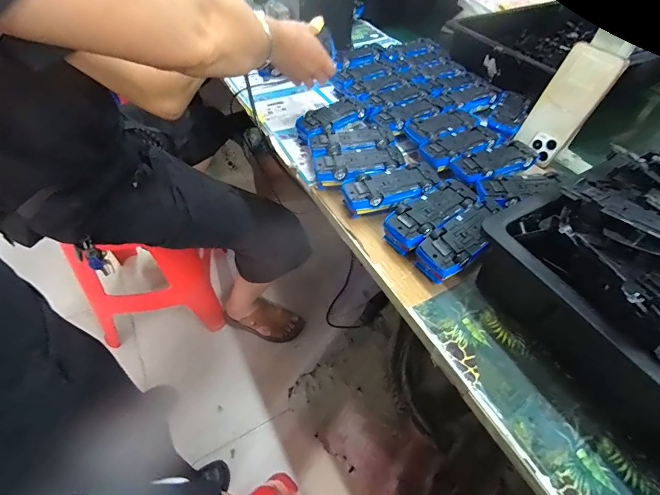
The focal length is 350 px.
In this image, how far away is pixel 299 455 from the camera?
0.89m

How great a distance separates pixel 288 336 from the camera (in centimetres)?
110.8

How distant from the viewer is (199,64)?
0.31 m

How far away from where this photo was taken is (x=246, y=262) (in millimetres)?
861

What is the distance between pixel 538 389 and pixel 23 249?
3.439 feet

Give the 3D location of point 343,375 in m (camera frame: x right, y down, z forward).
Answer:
(0.031, 0.301, 0.815)

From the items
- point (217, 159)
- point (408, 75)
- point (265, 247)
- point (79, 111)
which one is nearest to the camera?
point (79, 111)

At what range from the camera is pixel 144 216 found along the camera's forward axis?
692 mm

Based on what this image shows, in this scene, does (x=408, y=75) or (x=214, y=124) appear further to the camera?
(x=214, y=124)

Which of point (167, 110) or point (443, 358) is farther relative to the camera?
point (167, 110)

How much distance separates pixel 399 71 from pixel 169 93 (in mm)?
426

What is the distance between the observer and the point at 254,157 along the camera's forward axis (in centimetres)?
141.9

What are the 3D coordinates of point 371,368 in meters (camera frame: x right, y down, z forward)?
(0.093, 0.269, 0.768)

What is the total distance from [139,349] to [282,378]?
45.2 centimetres

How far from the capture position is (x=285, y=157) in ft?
1.81

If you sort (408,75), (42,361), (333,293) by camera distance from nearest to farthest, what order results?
(42,361)
(408,75)
(333,293)

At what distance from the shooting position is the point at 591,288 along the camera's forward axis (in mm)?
303

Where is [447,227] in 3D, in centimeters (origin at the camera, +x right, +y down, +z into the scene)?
(13.9, -2.3, 40.9)

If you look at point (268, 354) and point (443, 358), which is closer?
point (443, 358)

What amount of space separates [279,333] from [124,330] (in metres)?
0.51

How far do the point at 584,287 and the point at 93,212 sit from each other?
0.77 m

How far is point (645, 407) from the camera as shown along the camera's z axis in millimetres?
313

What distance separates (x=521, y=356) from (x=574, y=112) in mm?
389
